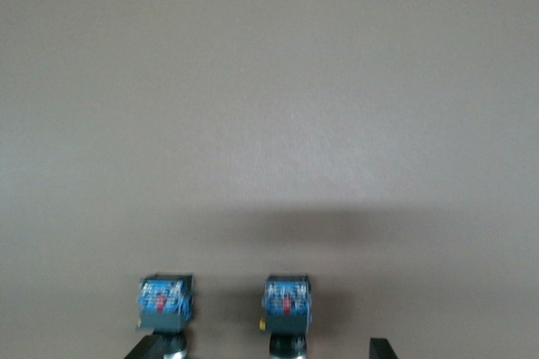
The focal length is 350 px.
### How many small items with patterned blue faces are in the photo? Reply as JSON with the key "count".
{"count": 2}

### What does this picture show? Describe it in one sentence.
A mostly bare, plain grey surface with soft shadows, and along the bottom edge two small dark items with blue, white and red patterned faces, plus some black parts partly cut off by the frame.

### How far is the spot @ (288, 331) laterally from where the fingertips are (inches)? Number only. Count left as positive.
-0.3

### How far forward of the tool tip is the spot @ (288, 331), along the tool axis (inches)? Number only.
3.8

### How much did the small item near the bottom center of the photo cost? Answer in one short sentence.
I can't tell its price from the photo.

